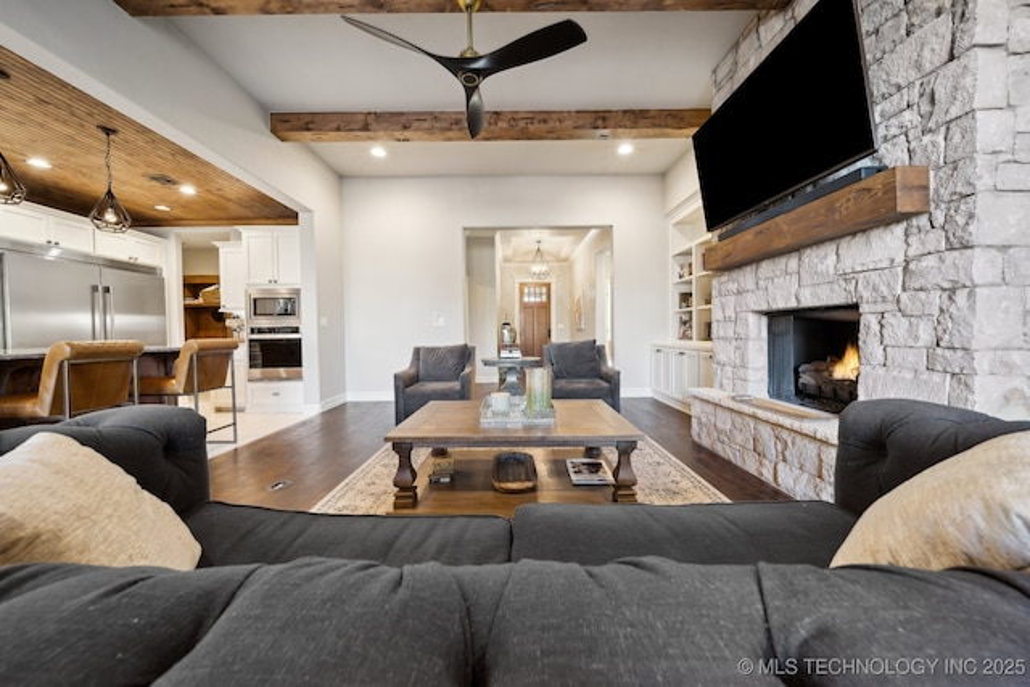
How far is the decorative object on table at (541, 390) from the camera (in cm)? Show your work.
Edge pixels: (538, 366), (539, 414)
True size ≈ 27.5 cm
Size in pixels = √((539 - 538)² + (414 - 366)²) = 48 px
Focal length ≈ 420 px
Depth = focal length · true size / size in pixels = 420 · 27.5 / 48 = 240.6 cm
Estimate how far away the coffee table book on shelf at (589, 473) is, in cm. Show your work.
Edge pixels: (567, 471), (610, 471)
True size ≈ 23.7 cm
Size in pixels = 610 - 567 = 43 px
Depth = focal length · true size / size in pixels = 420 · 23.7 / 43 = 231.5 cm
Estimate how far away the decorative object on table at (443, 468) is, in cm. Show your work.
Edge pixels: (448, 452), (448, 484)
True size ≈ 17.4 cm
Size in pixels = 484 - 452 = 32 px
Depth = focal length · true size / size in pixels = 420 · 17.4 / 32 = 228.4 cm
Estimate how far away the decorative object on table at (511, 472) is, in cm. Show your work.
Edge pixels: (491, 472), (537, 472)
True size ≈ 23.4 cm
Size in pixels = 537 - 491 = 46 px
Depth = focal length · true size / size in pixels = 420 · 23.4 / 46 = 213.7 cm
